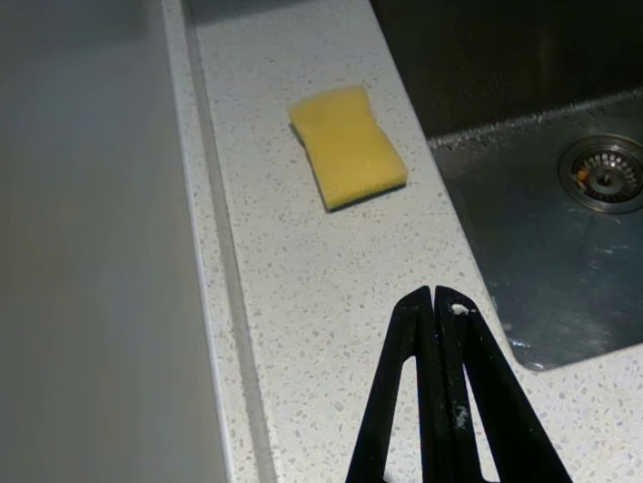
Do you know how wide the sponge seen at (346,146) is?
roughly 6 cm
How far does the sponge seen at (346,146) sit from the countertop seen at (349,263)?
Looks like 9 cm.
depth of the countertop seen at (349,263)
Its depth is about 40 cm.
